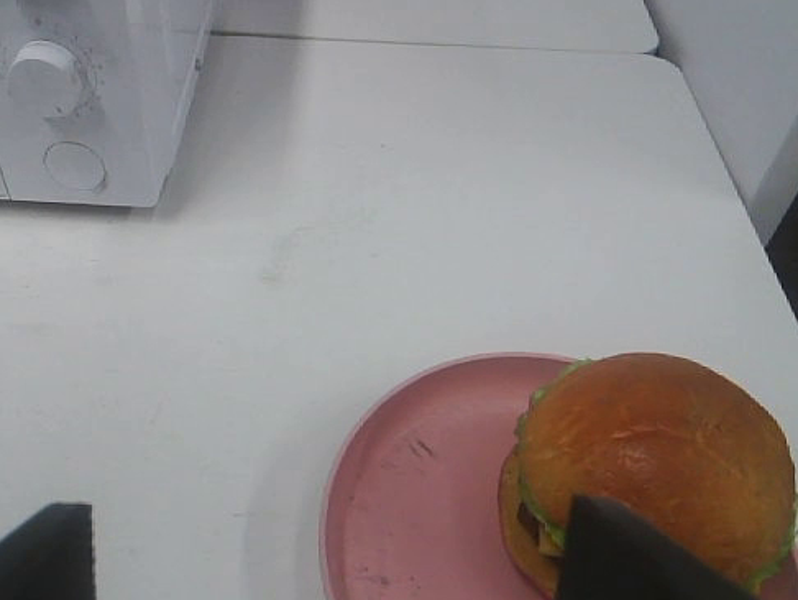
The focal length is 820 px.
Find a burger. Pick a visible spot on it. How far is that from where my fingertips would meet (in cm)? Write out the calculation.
Where the fingertips would meet: at (330, 558), depth ~ 12.0 cm
Burger: at (655, 449), depth ~ 28.5 cm
Forward = object depth - fingertip depth = 28.5 - 12.0 = 16.5 cm
Right of the fingertips ~ 11.3 cm
Down from the fingertips ~ 0.5 cm
Distance = sqrt(forward**2 + right**2 + down**2) = sqrt(16.5**2 + 11.3**2 + 0.5**2) = 20.0 cm
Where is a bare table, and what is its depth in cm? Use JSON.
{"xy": [133, 396], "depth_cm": 43.9}
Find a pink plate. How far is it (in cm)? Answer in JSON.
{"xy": [419, 559], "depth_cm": 36.9}
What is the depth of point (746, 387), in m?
0.456
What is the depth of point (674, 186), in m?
0.574
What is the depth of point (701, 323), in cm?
48.8
